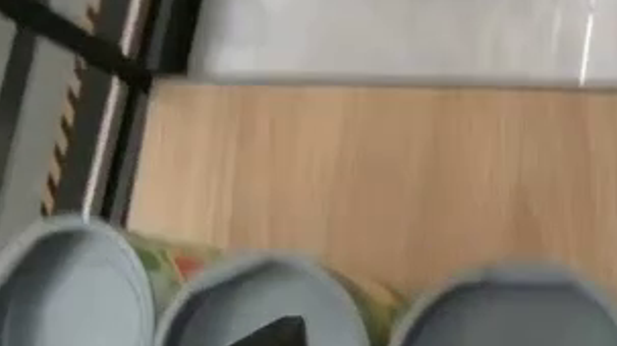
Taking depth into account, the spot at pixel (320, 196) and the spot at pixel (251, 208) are 2.8 cm apart.
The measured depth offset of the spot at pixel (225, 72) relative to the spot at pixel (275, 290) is 14.4 cm.
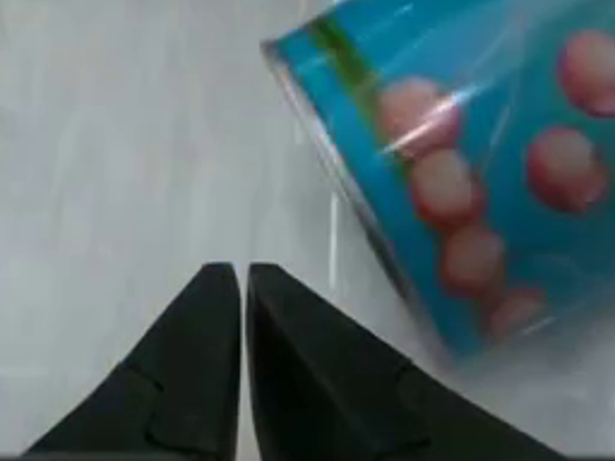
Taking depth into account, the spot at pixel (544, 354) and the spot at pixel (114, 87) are 12.6 cm apart.
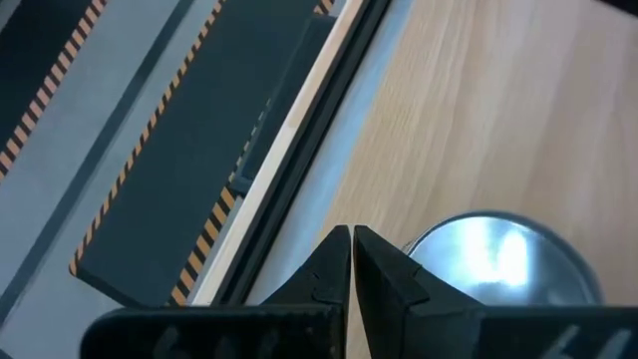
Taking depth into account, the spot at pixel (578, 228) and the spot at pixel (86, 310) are 142.7 cm apart.
